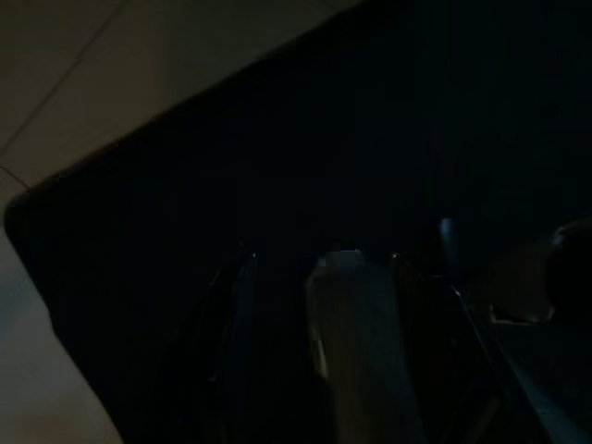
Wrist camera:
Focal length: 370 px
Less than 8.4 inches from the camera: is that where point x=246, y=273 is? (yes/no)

yes

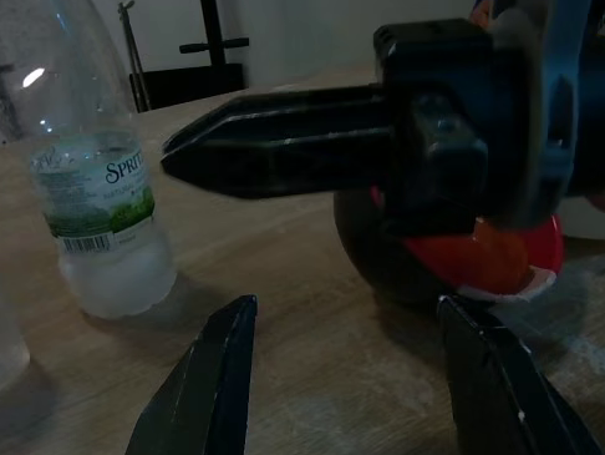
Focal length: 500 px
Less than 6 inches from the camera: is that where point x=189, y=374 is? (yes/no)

yes

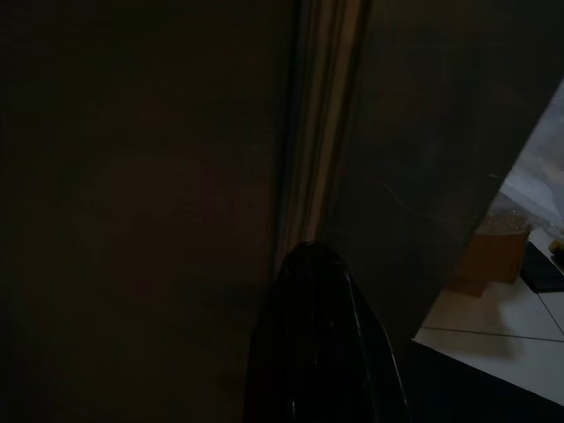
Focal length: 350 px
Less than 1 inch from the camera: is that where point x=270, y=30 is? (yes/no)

no

